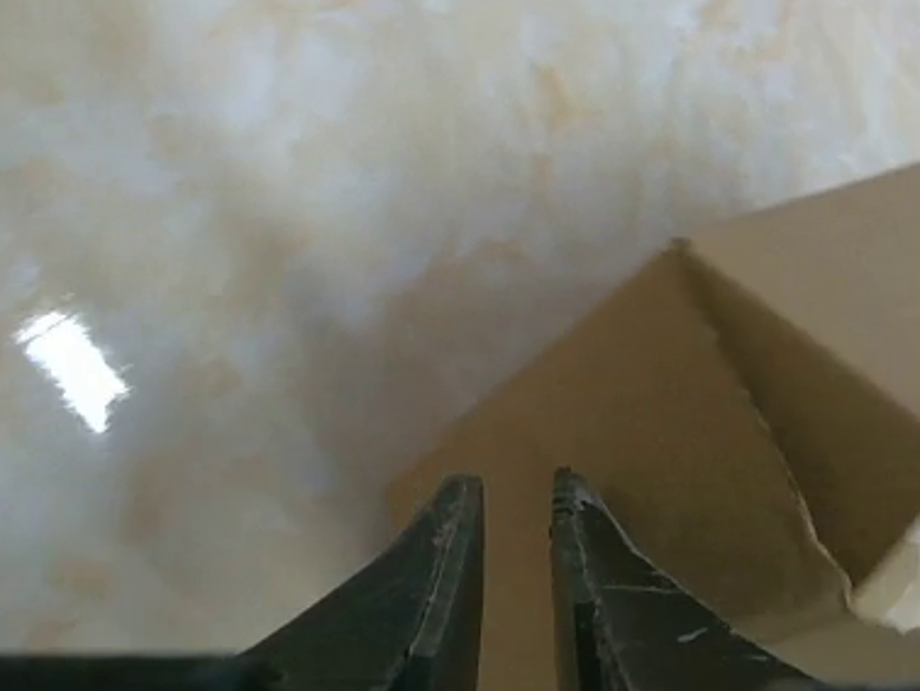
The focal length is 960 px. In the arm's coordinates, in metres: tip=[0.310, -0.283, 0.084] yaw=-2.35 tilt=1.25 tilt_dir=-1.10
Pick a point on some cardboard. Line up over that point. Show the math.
Cardboard: pixel (774, 396)
Spot straight below the gripper: (293, 528)
Offset right in the image ≈ 0.011 m
Offset up in the image ≈ 0.011 m
Image right, in the arm's axes = (cos(yaw), sin(yaw)) = (cos(-2.35), sin(-2.35)) = (-0.703, -0.711)
Image up, in the arm's axes = (-sin(yaw), cos(yaw)) = (0.711, -0.703)
Move = offset right × image right + offset up × image up = 0.011 × (-0.703, -0.711) + 0.011 × (0.711, -0.703) = (0.000, -0.016) m
Target = tip + move = (0.310, -0.283) + (0.000, -0.016) = (0.310, -0.299) m
Distance to move = √(0.000² + (-0.016)²) = 0.016 m
Lined up before the move (within 0.02 m)? 0.016 < 0.02, so yes
